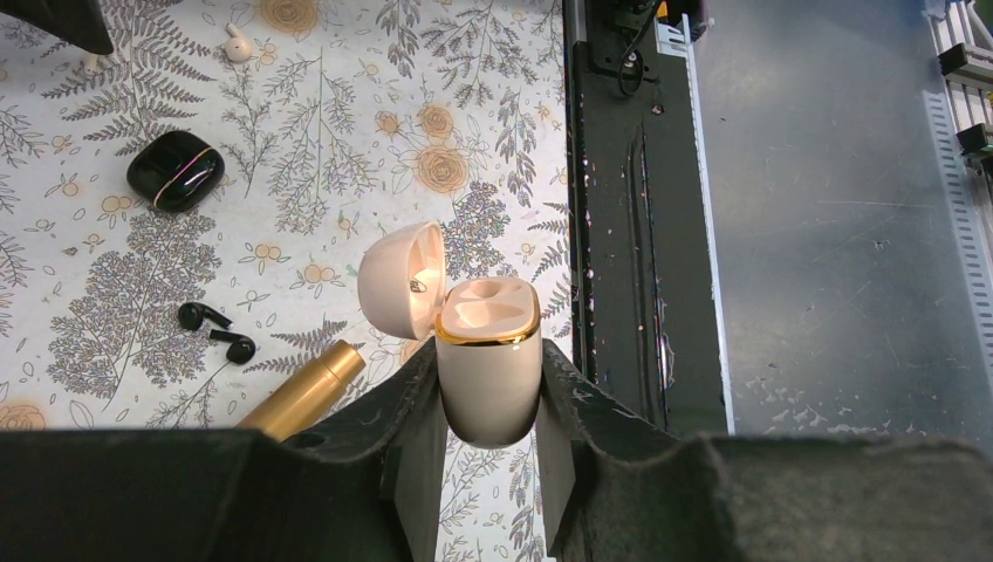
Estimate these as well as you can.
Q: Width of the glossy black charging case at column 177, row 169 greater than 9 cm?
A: no
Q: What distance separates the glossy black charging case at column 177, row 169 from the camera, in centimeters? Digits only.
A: 31.8
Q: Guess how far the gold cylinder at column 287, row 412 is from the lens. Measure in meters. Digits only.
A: 0.302
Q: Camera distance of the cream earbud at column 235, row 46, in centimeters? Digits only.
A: 36.2
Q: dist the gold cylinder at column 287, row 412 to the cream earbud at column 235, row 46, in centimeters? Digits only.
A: 26.6
